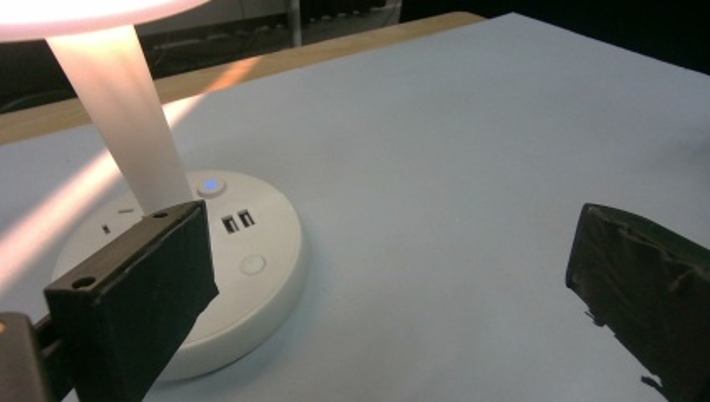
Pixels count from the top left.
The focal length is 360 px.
Prompt: Which one is farther, camera-wise: the round button at (252, 265) or the blue lit button at (210, 185)?
Response: The blue lit button.

Prompt: Need the farther of the spot at (610, 221) and the spot at (342, 108) from the camera.
Response: The spot at (342, 108).

Prompt: How far is the spot at (463, 84) from me, looking through this camera (cm)? No need to be exact.
Response: 38 cm.

Prompt: Range to the spot at (391, 260) (cm)? No need to be exact.
Response: 21 cm.

Prompt: How far is the spot at (531, 374) from where the picture was taken (cm)? No need to be exact.
Response: 17 cm.

